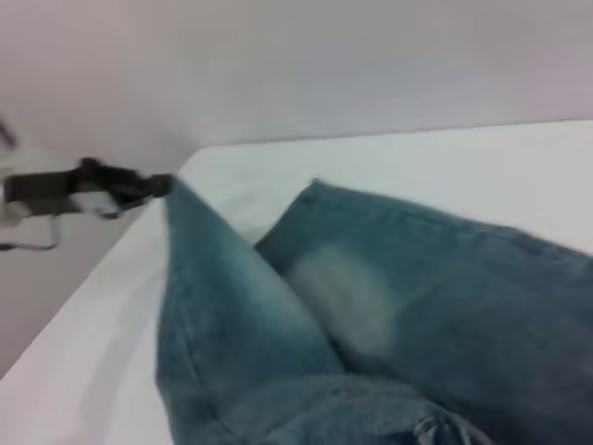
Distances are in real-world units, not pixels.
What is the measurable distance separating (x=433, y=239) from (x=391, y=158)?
14.5 centimetres

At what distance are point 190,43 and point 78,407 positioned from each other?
0.44m

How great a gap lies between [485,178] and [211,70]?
0.39 metres

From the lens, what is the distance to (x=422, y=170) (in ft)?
1.72

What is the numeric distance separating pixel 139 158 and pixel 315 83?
0.52 meters

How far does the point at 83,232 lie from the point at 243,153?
0.42m

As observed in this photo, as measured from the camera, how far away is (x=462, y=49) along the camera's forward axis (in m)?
0.44

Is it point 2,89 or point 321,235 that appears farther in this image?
point 2,89

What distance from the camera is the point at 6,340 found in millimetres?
948

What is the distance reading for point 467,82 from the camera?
18.63 inches

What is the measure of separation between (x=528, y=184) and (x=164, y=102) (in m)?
0.61

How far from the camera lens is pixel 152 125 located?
93.6 cm

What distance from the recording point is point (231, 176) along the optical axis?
2.634 feet

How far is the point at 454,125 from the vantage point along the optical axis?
53.4 cm

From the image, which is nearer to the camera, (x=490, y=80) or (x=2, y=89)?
(x=490, y=80)

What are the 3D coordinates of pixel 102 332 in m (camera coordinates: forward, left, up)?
(0.723, 0.256, -0.139)

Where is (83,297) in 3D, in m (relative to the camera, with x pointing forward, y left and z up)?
(0.844, 0.327, -0.109)

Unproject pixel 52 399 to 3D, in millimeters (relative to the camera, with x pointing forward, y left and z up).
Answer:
(681, 301, -211)

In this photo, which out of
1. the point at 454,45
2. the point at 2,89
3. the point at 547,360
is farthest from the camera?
the point at 2,89

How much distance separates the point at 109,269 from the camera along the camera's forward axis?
2.802 feet

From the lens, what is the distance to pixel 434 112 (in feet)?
1.75

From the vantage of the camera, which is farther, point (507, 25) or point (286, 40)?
point (286, 40)

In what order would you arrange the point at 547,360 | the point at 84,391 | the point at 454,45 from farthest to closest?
the point at 84,391 > the point at 454,45 > the point at 547,360
